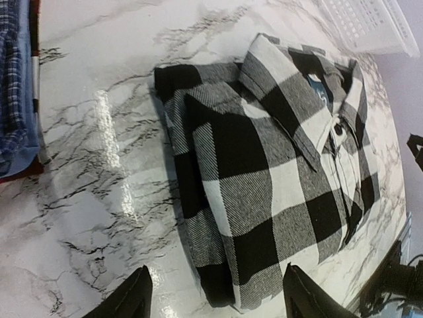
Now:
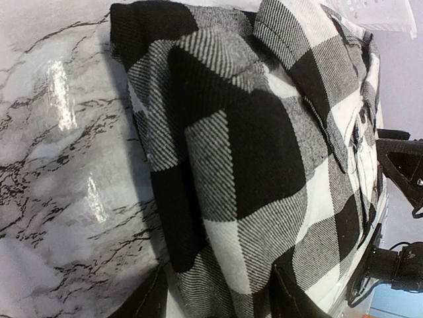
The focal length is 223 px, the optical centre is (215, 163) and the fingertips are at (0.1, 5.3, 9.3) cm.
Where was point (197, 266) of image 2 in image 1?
[199, 220]
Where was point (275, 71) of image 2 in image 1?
[254, 102]
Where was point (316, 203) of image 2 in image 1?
[286, 189]
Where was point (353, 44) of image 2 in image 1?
[330, 73]
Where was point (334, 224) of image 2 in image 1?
[306, 209]
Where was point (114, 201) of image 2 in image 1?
[153, 177]
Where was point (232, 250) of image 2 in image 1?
[217, 199]
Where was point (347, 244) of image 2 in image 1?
[322, 228]
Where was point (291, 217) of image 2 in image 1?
[260, 189]
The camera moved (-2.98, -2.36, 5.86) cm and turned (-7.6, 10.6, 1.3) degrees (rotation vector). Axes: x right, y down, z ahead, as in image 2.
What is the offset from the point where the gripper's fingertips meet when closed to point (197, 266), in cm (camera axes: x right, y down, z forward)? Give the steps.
In image 1: (199, 220)
Lens distortion: too large to triangulate
Depth ≈ 7.7 cm
Right of the camera ≈ -0.7 cm
Down from the camera ≈ 3.8 cm
Offset = (right, down, depth) - fingertips = (-0.7, 3.8, 7.7) - (0.1, 5.3, 9.3) = (-0.8, -1.5, -1.6) cm
If I closed now, would that point be between the fingertips? no
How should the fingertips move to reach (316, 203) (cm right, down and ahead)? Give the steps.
In image 1: (286, 189)
Lens distortion: large, but it has little effect on this depth
Without the rotation = (286, 189) rotated by (7.6, -10.6, -1.3) degrees = (242, 158)
Parallax in x = 242 - 316 = -74 px
Pixels from centre = 242 - 215 = 27 px
Depth = (focal length × move right - pixels from centre × move ahead) / parallax = (223 × (-2.98) - 27 × 5.86) / (-74) = (-664.54 - 158.22) / (-74) = -822.76 / (-74) = 11.1 cm
Right of the camera ≈ 5.4 cm
Down from the camera ≈ 2.2 cm
Offset = (right, down, depth) - fingertips = (5.4, 2.2, 11.1) - (0.1, 5.3, 9.3) = (5.3, -3.1, 1.8) cm
If I closed now, would that point be between the fingertips? no
